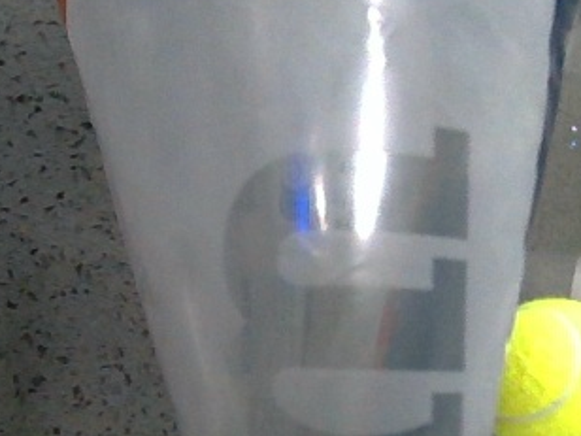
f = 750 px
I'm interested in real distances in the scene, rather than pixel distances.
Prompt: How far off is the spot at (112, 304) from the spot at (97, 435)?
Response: About 0.029 meters, straight-line.

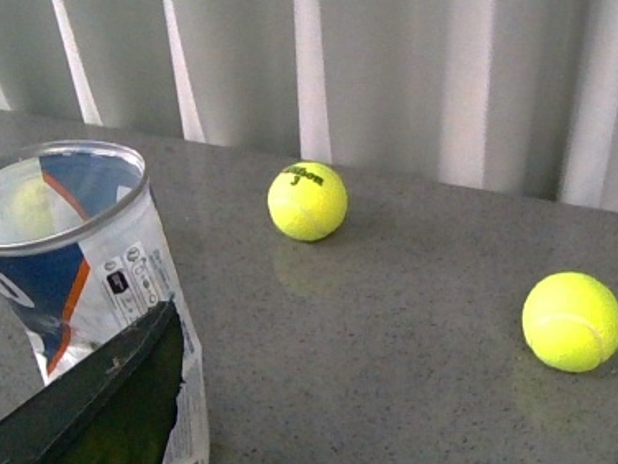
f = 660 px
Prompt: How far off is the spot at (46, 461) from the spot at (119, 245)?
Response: About 0.202 meters, straight-line.

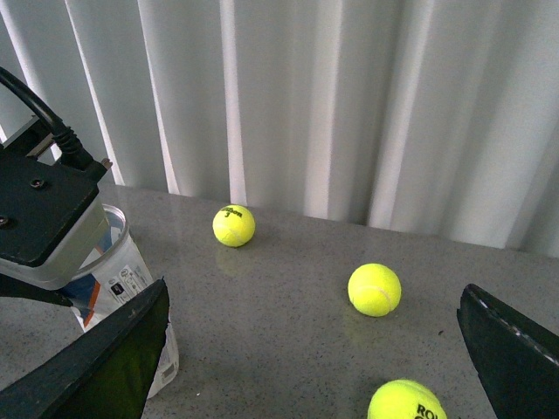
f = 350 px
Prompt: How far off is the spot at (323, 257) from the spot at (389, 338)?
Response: About 0.177 meters, straight-line.

